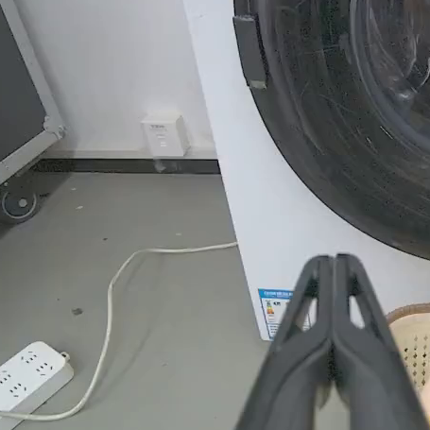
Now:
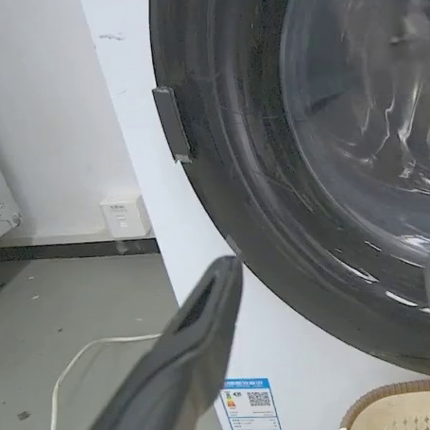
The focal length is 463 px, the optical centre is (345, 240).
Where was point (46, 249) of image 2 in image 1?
[87, 162]
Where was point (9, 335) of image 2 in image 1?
[59, 241]
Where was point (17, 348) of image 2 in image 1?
[67, 252]
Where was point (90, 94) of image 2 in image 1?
[136, 11]
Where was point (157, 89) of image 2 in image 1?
[238, 17]
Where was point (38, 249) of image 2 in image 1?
[79, 162]
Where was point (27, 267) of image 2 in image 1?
[70, 179]
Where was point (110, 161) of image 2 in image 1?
[152, 80]
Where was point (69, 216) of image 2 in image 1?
[111, 132]
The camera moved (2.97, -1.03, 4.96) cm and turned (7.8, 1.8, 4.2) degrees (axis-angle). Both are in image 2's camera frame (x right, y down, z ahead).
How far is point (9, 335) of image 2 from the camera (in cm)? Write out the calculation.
Match in image 1: (59, 241)
Lens distortion: too large to triangulate
Depth ≈ 93.5 cm
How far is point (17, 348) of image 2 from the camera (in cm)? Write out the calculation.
Match in image 1: (67, 252)
Lens distortion: too large to triangulate
Depth ≈ 90.0 cm
